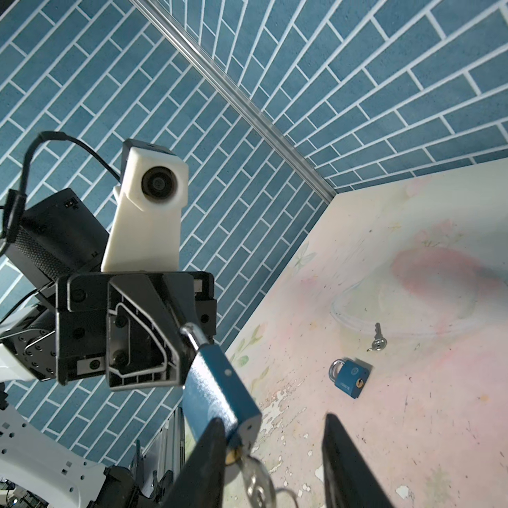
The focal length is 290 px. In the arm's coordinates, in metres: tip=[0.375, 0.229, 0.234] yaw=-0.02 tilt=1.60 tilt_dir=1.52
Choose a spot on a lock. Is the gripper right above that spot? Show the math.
Lock: pixel (348, 374)
Going straight down, the gripper lands at: (266, 429)
Offset right in the image ≈ -0.061 m, ignoring height (the point only appears right of the landing spot because of the viewpoint)
Offset up in the image ≈ 0.217 m
Image right, in the arm's axes = (cos(yaw), sin(yaw)) = (cos(-0.02), sin(-0.02)) = (1.000, -0.020)
Image up, in the arm's axes = (-sin(yaw), cos(yaw)) = (0.020, 1.000)
Move = offset right · image right + offset up · image up = -0.061 · (1.000, -0.020) + 0.217 · (0.020, 1.000) = (-0.057, 0.218) m
Goal = tip + move = (0.375, 0.229) + (-0.057, 0.218) = (0.318, 0.447) m
Distance to move = √((-0.057)² + 0.218²) = 0.225 m
Lined up (within 0.02 m)? 0.225 ≥ 0.02, so no
